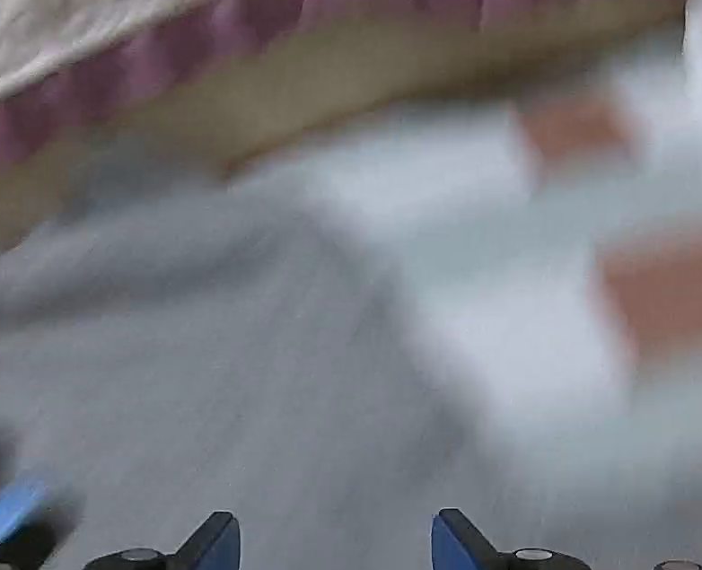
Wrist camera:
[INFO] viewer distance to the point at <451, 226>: 34.3 cm
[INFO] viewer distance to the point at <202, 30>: 38.9 cm
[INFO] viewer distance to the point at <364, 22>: 40.2 cm
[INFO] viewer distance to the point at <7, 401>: 35.6 cm
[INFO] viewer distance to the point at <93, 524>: 27.9 cm
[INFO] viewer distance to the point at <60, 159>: 44.4 cm
